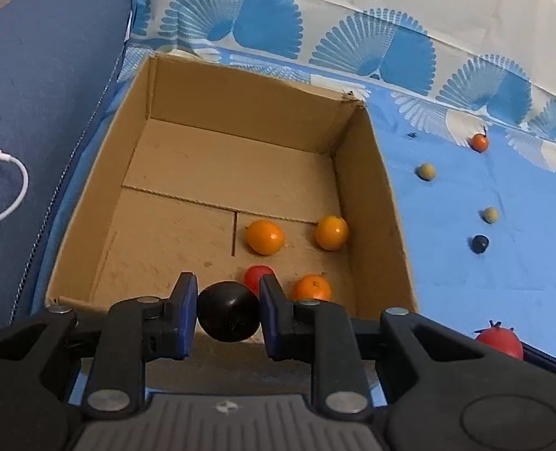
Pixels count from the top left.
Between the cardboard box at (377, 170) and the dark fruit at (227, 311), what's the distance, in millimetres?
337 millimetres
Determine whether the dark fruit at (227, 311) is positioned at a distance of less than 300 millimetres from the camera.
Yes
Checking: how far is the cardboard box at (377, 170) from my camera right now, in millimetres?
433 millimetres
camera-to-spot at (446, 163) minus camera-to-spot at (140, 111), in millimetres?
211 millimetres
